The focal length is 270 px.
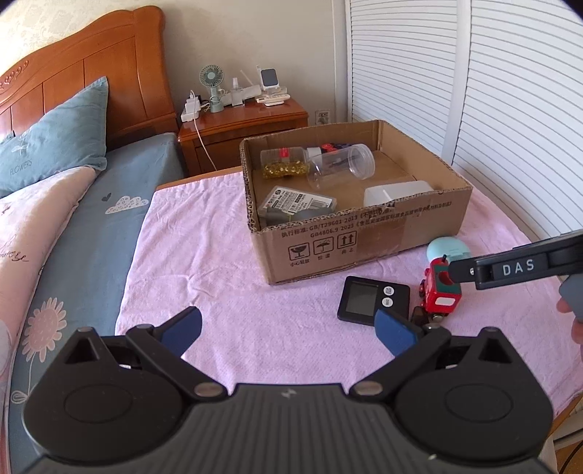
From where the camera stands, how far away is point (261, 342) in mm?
242

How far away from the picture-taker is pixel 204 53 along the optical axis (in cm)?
95.8

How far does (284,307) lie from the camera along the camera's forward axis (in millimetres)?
268

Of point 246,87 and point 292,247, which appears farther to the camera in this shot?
point 246,87

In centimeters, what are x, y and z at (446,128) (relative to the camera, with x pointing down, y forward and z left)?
(-32.4, 61.6, -44.1)

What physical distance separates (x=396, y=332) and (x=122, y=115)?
3.956 feet

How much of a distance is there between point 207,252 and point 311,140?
0.838 feet

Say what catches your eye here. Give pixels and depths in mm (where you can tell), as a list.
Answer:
- red toy train (439, 292): 204 mm
- cluttered nightstand (241, 124): 874 mm
- light-blue earbud case (447, 248)
- black digital timer (372, 299): 254 mm
- open cardboard box (365, 234): 263 mm

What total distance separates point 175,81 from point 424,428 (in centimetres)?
134.6

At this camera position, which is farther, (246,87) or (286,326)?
(246,87)

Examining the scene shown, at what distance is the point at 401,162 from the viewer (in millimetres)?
408

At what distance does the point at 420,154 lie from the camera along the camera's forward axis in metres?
0.345

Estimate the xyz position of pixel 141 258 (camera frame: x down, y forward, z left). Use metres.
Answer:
(0.019, 0.334, 0.201)

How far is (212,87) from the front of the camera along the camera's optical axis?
94.6 centimetres

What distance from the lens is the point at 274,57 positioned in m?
1.060

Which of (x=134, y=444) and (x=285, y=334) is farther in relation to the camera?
(x=285, y=334)

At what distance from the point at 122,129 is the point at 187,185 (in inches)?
30.75

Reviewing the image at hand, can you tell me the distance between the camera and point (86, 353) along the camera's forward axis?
0.229 ft
